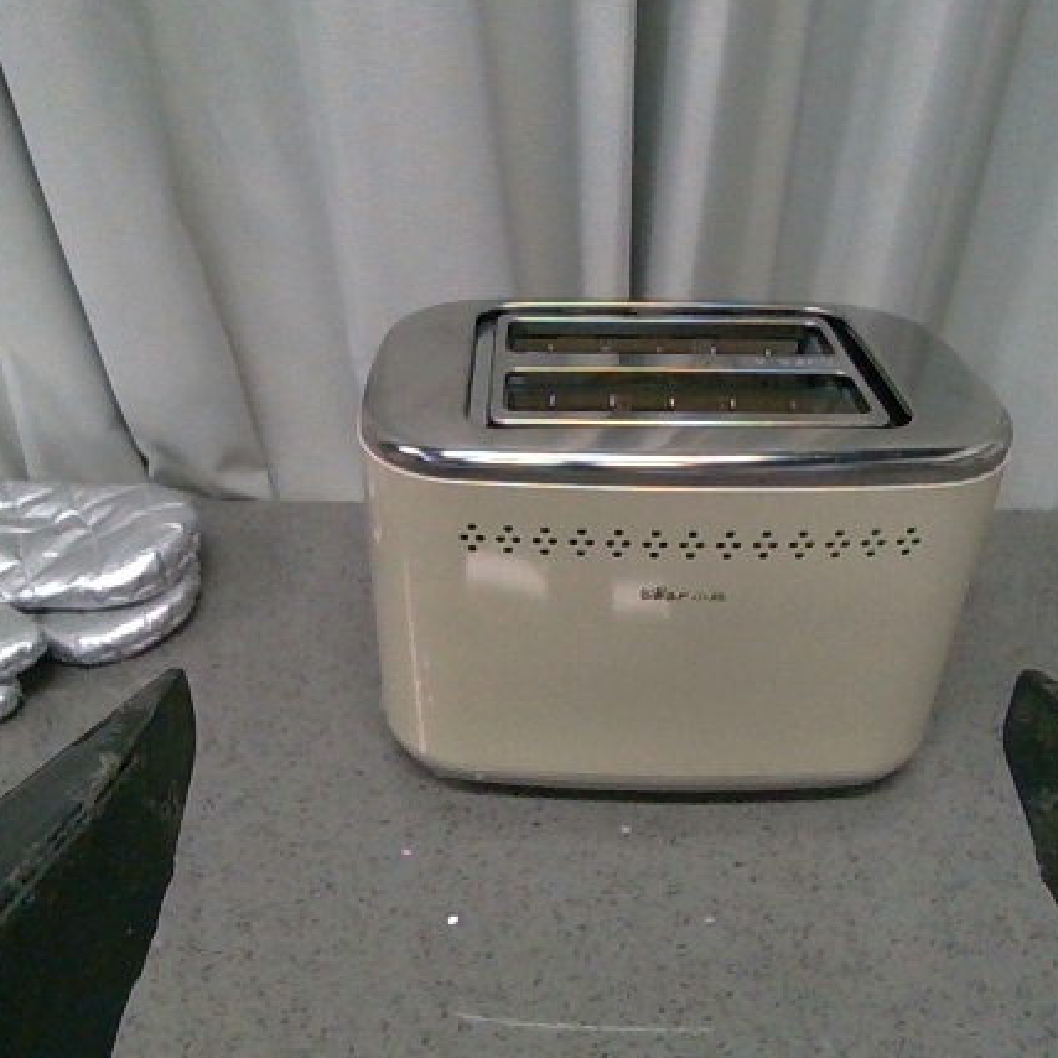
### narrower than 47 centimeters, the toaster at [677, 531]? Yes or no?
Yes.

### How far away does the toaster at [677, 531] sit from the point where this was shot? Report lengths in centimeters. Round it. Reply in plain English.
From the viewpoint of this photo, the toaster at [677, 531] is 35 centimeters away.

